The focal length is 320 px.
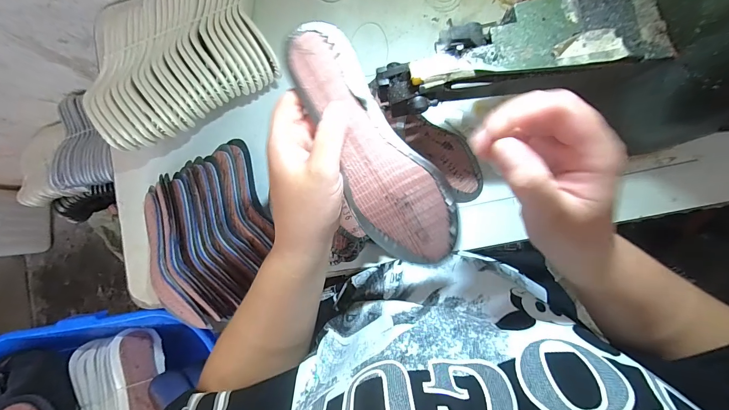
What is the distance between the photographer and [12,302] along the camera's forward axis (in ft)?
4.463

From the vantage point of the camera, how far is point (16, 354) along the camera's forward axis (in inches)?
23.34

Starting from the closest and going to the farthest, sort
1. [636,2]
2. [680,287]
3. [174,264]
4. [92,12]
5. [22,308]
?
[680,287], [636,2], [174,264], [92,12], [22,308]

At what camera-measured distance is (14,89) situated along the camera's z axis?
2.374ft

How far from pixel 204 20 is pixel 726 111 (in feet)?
2.061

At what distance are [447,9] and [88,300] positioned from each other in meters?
1.853

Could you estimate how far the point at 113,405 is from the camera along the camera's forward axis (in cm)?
56.1

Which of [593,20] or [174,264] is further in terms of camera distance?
[174,264]

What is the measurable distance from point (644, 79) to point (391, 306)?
32.9 cm

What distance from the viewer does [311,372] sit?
26.8cm

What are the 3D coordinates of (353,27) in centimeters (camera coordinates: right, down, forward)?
(-1.6, -27.3, 48.5)

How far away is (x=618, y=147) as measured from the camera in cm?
18.0

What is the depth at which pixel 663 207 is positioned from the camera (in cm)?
42.8

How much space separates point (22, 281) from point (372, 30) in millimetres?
1857

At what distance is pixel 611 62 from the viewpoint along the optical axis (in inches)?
10.85

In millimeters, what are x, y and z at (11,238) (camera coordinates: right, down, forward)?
(-1416, 133, 1264)

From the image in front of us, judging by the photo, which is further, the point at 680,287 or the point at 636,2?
the point at 636,2

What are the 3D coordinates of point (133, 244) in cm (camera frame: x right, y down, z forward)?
(-38.4, 6.5, 52.3)

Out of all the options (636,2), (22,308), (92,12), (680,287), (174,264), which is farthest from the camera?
(22,308)

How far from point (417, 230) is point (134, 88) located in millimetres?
452

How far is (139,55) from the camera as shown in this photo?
0.458 metres

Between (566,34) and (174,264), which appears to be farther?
(174,264)

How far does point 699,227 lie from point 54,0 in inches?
56.29
